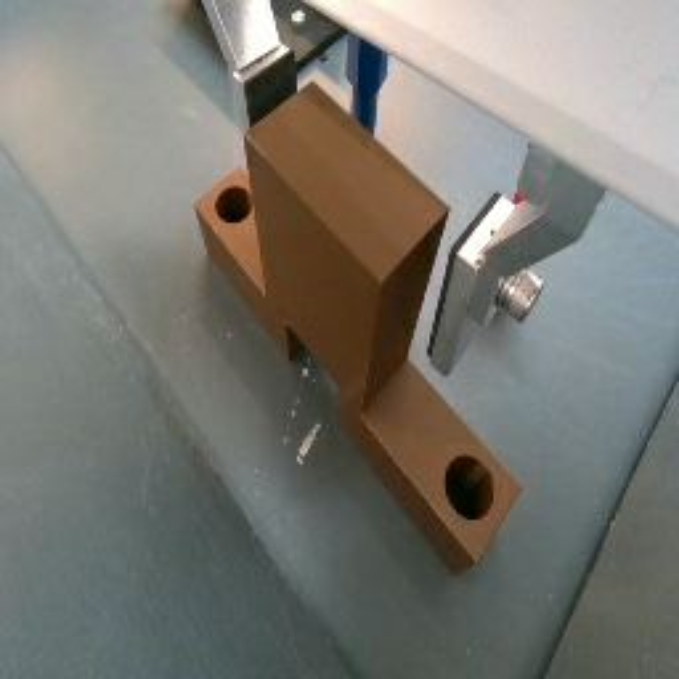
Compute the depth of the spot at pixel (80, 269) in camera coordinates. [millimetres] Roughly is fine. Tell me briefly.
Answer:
Approximately 230mm.
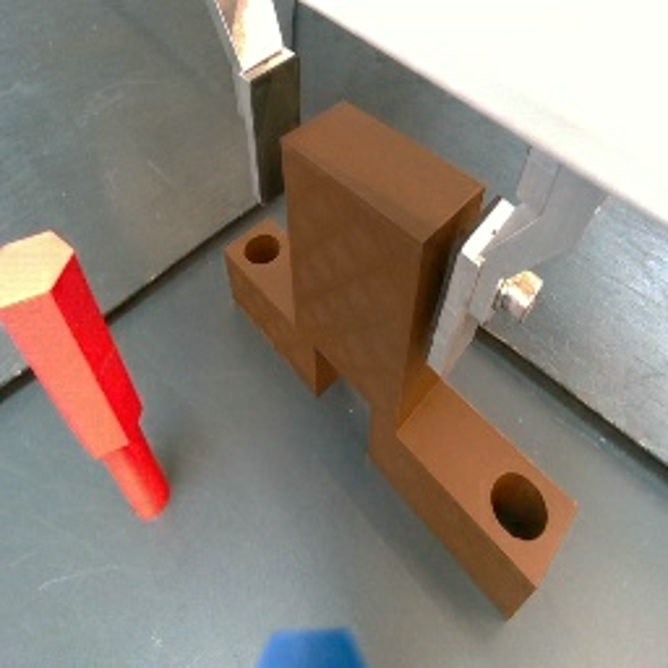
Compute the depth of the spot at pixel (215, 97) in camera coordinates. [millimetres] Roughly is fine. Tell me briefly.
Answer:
Approximately 265mm.
